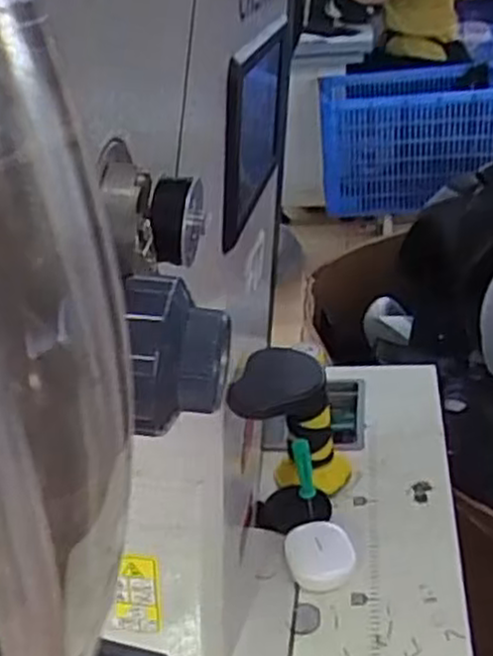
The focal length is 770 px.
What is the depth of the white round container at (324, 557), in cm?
54.9
